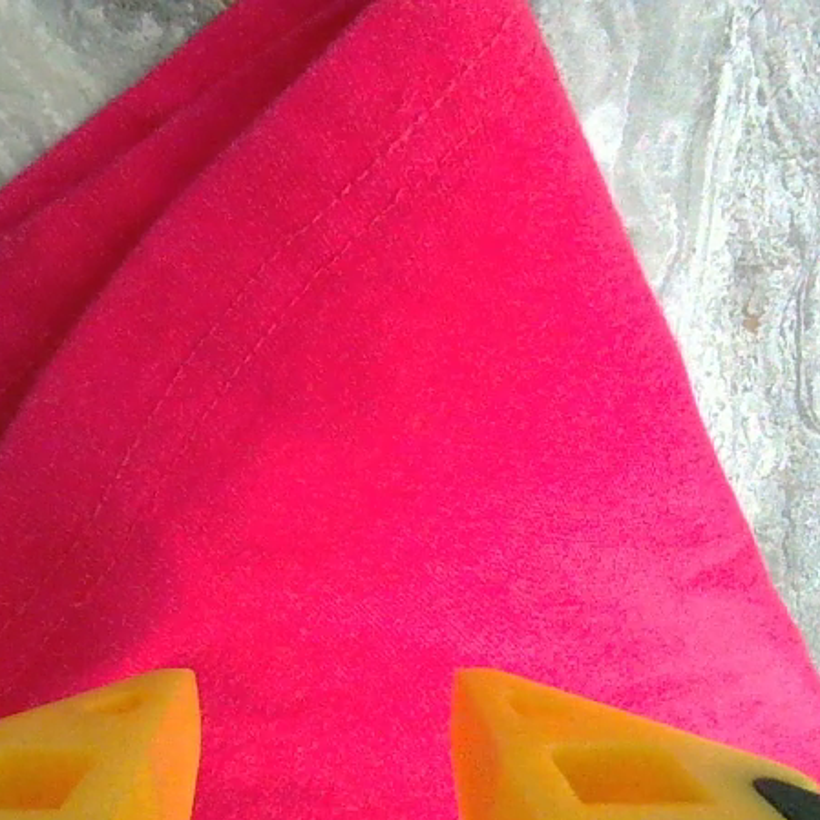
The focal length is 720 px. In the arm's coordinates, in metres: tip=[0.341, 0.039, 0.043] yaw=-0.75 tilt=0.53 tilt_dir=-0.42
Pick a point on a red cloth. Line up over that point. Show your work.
Red cloth: at (291, 393)
Spot straight below the gripper: (242, 615)
Error right in the picture ≈ 0.008 m
Error up in the picture ≈ 0.036 m
Picture right, in the arm's axes = (cos(yaw), sin(yaw)) = (cos(-0.75), sin(-0.75)) = (0.732, -0.682)
Picture up, in the arm's axes = (-sin(yaw), cos(yaw)) = (0.682, 0.732)
Move = error right * picture right + error up * picture up = 0.008 * (0.732, -0.682) + 0.036 * (0.682, 0.732) = (0.030, 0.021) m
New position = tip + move = (0.341, 0.039) + (0.030, 0.021) = (0.371, 0.060) m
Length of the move = sqrt(0.030^2 + 0.021^2) = 0.037 m
Already lined up (within 0.02 m)? 0.037 >= 0.02, so no
